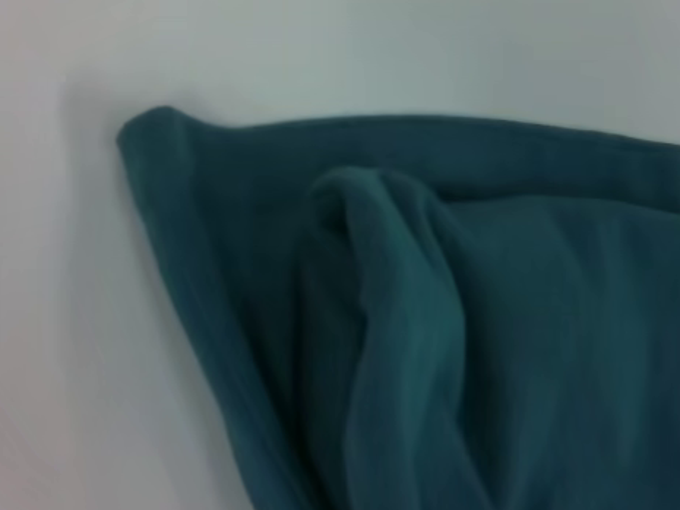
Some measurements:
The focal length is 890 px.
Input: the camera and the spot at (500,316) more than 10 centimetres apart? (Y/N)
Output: Y
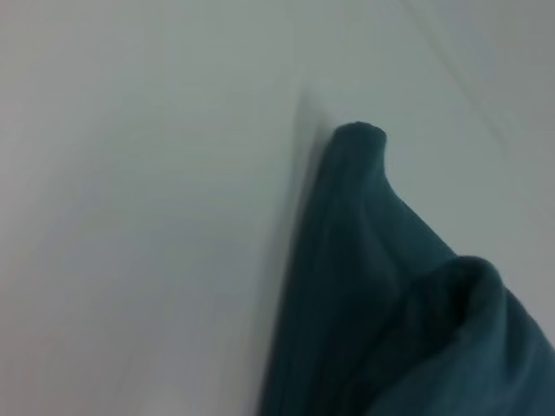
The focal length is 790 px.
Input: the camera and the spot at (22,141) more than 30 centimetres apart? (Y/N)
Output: N
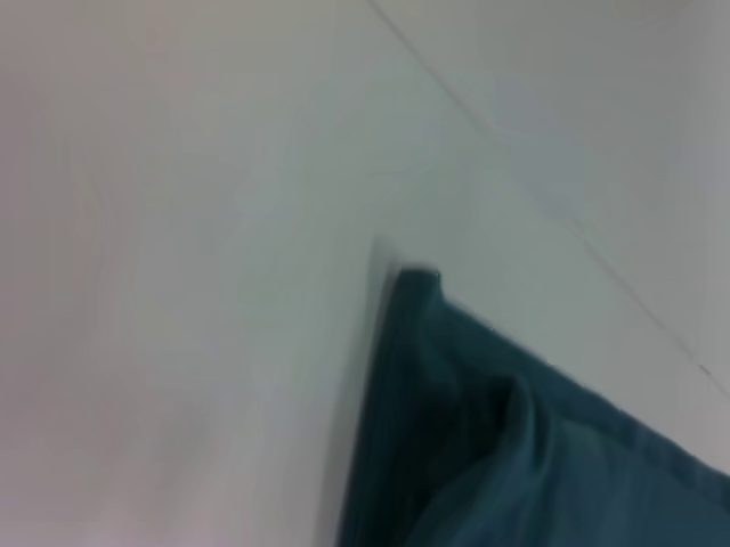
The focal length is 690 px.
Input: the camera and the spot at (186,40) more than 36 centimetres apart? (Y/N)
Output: N
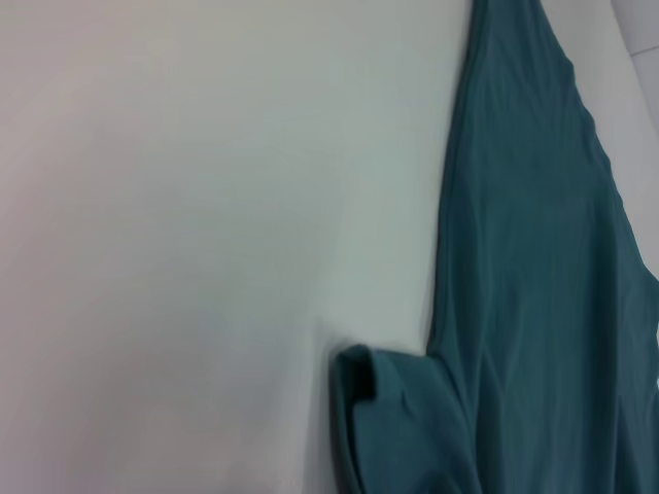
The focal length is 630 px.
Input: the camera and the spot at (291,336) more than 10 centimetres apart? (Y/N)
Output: Y
